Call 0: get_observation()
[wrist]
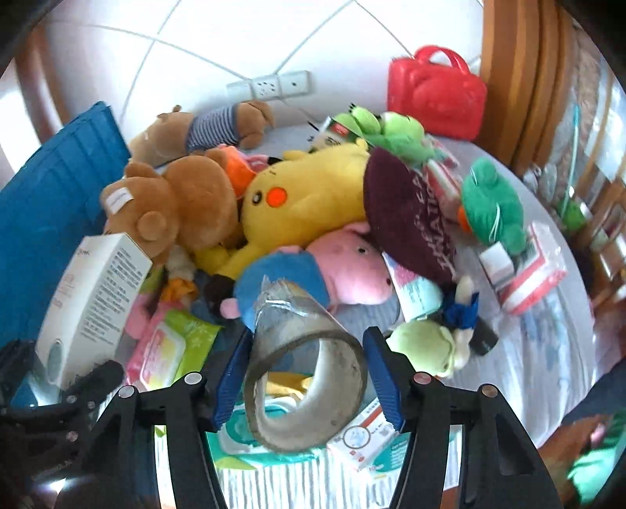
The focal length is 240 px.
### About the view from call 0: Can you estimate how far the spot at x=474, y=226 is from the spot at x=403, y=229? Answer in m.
Around 0.14 m.

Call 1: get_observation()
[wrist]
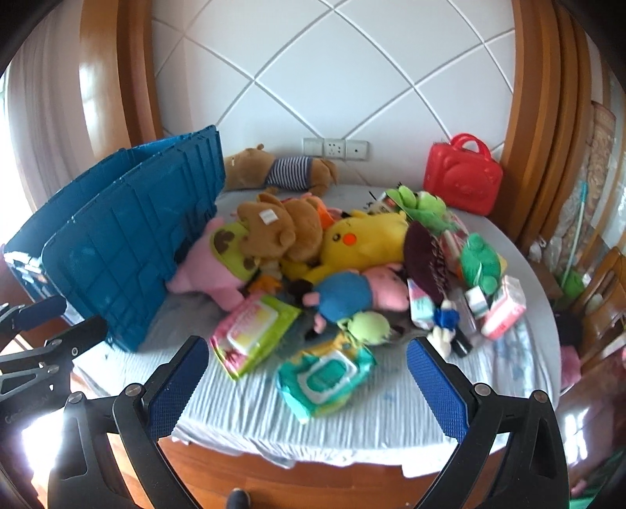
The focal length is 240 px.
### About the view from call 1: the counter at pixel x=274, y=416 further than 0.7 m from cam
No.

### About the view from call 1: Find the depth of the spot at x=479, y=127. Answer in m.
Around 0.68 m.

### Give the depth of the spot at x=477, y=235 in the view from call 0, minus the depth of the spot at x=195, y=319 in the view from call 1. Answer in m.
-0.18 m.

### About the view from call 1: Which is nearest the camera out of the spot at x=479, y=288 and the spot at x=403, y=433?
The spot at x=403, y=433.

